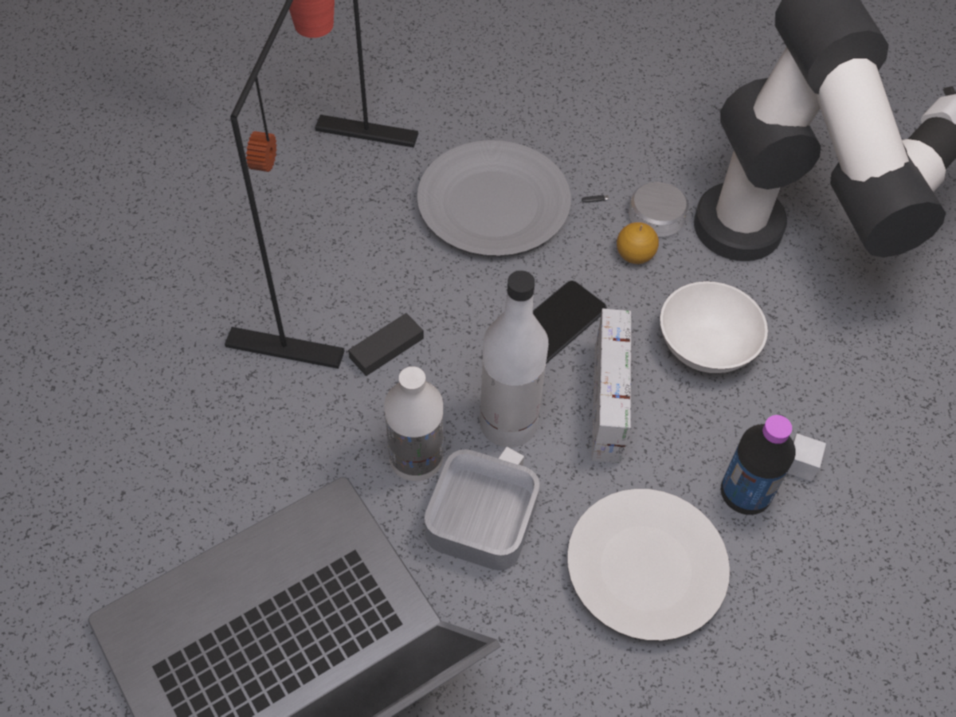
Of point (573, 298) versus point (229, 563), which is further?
point (573, 298)

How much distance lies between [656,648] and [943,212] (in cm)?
62.5

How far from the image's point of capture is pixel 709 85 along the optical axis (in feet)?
5.885

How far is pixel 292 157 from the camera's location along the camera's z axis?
1.683 metres

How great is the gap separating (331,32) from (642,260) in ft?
2.303

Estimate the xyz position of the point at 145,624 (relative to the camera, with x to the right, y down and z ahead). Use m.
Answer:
(-0.383, 0.307, 1.252)

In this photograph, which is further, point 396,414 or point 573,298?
point 573,298

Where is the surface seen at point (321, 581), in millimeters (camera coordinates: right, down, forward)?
(-185, 264, 1285)

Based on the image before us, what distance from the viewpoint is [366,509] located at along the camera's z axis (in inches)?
52.72

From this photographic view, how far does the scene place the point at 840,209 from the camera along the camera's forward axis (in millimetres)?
1647

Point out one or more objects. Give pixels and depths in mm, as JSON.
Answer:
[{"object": "plate", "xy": [648, 564], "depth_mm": 1315}, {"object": "laptop", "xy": [285, 624], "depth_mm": 1256}]

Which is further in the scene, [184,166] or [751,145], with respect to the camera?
[184,166]

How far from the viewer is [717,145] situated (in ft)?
5.635

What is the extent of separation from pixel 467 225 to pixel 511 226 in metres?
0.065

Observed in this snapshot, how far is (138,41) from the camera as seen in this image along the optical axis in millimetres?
1823

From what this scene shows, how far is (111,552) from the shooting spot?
51.69 inches

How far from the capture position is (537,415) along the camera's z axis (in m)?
1.379

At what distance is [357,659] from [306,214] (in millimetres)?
686
